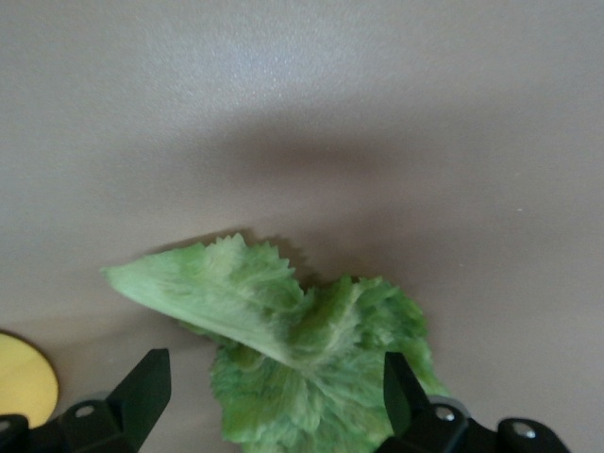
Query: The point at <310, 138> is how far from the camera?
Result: approximately 15.3 centimeters
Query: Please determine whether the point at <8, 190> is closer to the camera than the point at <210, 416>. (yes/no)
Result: yes
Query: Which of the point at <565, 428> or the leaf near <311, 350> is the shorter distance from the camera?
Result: the leaf near <311, 350>
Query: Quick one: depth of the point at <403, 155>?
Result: approximately 15.6 centimeters
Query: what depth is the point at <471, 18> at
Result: approximately 14.0 centimeters
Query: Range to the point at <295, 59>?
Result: approximately 14.3 centimeters
